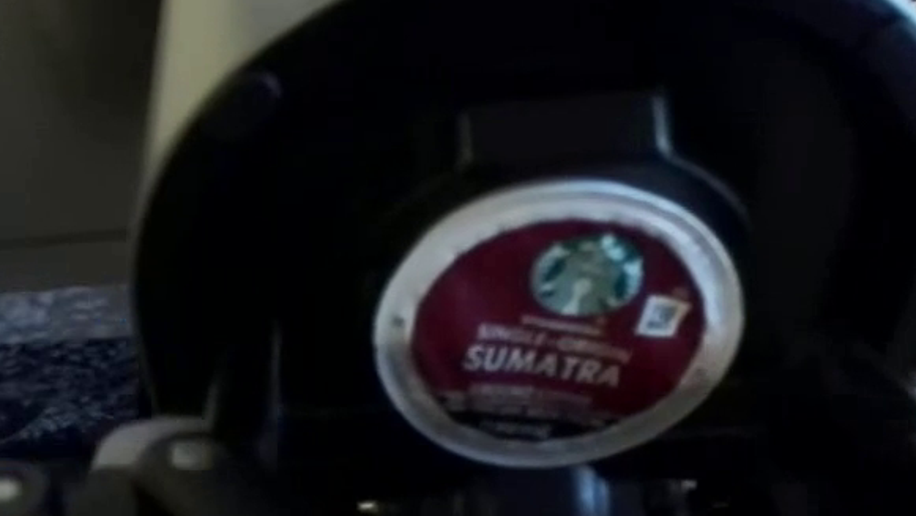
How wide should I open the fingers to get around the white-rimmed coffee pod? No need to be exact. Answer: 5 cm
